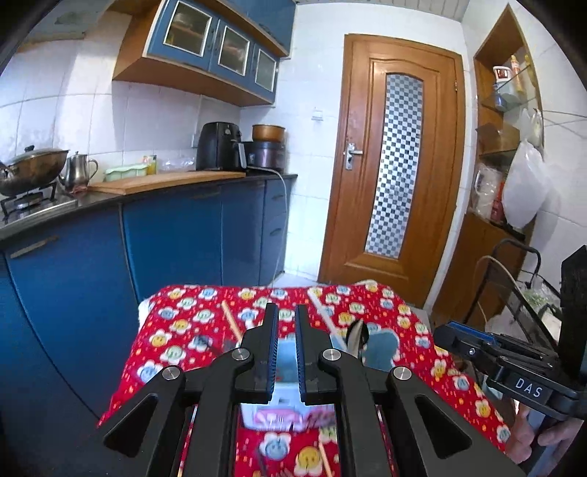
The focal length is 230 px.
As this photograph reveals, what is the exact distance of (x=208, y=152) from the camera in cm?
109.2

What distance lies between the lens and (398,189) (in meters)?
1.318

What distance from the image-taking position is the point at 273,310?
0.113 meters

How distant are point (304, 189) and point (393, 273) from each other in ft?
2.866

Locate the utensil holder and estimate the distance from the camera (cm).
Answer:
(287,396), 18.7 cm

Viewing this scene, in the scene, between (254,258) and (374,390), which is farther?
(254,258)

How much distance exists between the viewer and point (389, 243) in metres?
1.459

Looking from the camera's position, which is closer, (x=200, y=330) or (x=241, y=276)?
(x=200, y=330)

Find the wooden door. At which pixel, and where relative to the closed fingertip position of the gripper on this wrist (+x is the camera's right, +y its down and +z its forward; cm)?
(396, 161), offset (69.8, -61.2, 113.4)

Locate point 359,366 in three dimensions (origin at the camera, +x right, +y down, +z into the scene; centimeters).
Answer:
(2.5, 4.1, 7.1)

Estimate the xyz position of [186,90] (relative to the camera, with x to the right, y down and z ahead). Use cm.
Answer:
(-61.1, -96.4, 99.8)

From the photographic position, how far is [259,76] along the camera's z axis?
114.2 cm

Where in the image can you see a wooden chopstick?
[230, 319]

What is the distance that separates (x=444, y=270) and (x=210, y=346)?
1.540 metres

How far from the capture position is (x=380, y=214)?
4.657 ft

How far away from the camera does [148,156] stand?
930mm

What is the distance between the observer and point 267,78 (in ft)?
4.022

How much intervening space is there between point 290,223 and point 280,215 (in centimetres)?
18.5

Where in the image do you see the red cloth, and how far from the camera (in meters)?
(183, 330), 0.359 meters

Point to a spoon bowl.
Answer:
(358, 336)

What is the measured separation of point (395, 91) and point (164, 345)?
1696 mm

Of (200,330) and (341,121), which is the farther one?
(341,121)
